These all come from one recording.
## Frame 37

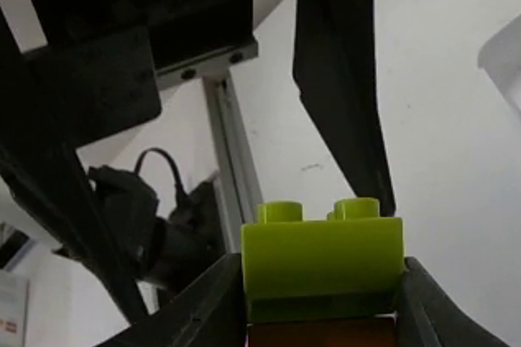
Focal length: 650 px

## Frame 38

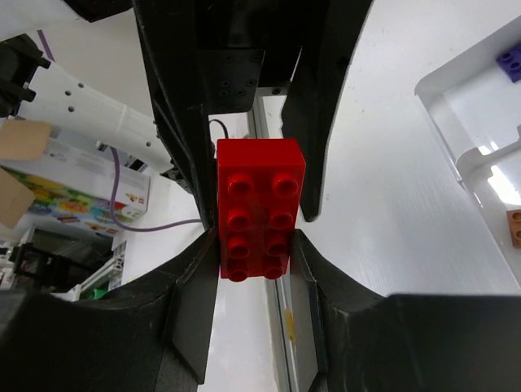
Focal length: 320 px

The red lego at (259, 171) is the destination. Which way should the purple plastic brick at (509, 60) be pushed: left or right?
left

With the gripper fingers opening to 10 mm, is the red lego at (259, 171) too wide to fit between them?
yes

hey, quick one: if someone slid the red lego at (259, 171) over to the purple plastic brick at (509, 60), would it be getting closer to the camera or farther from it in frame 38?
farther

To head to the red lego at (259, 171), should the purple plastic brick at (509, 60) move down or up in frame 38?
down

